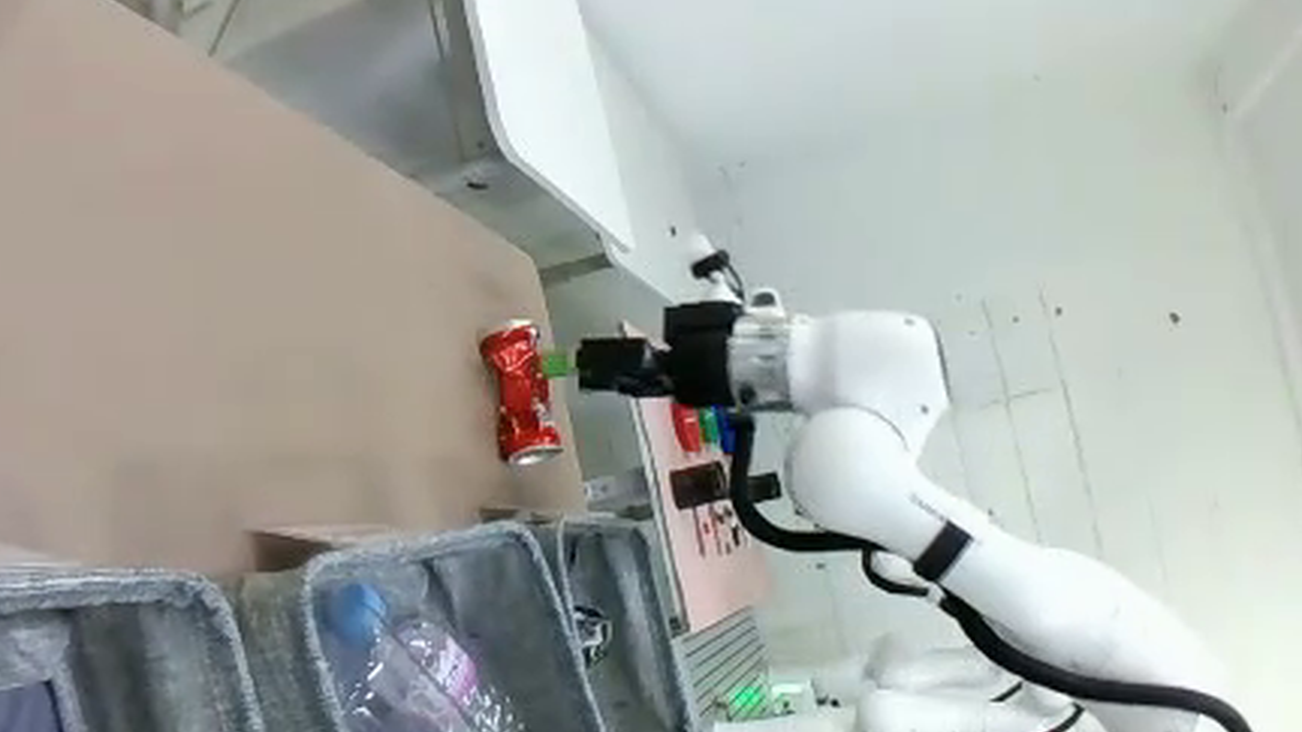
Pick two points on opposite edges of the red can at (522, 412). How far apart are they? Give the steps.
Actual size: about 12.6 cm
Endpoints: (503, 326), (533, 461)
Size in pixels = sqrt((533 - 503)^2 + (461 - 326)^2) = 138 px
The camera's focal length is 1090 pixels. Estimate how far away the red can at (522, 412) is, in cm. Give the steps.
Distance from the camera = focal length * actual size / size in pixels = 1090 * 12.6 / 138 = 99.5 cm
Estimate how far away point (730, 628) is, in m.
2.717
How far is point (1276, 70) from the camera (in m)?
2.794
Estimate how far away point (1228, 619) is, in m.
3.332
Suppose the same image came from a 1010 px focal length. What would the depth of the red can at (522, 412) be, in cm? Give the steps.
Distance from the camera = focal length * actual size / size in pixels = 1010 * 12.6 / 138 = 92.2 cm
